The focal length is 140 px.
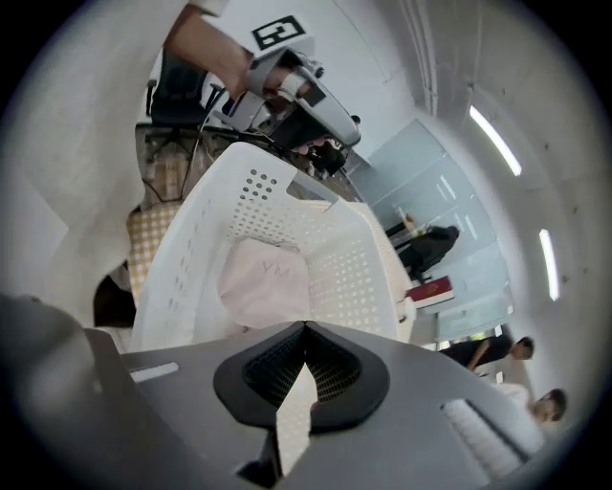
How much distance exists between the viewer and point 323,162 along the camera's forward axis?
2.042 m

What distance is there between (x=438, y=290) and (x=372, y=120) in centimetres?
326.1

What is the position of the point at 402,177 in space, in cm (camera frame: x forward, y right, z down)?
(275.9, 219.3, -160.0)

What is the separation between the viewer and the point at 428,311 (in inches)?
111.09

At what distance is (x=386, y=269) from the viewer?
0.766m

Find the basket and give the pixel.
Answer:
[215, 230]

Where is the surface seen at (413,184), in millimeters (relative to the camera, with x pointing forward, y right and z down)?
(2628, 2389, -1407)

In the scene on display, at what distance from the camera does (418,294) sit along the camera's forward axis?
66.2cm

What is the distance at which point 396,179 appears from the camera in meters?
2.854

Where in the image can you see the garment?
(261, 278)

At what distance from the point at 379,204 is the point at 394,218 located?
1.688 feet

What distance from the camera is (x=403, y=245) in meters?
2.597

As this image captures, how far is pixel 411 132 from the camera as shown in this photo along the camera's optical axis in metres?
2.301

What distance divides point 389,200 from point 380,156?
1119mm

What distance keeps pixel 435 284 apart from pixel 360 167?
361.0 cm

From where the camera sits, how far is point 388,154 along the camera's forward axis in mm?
2809
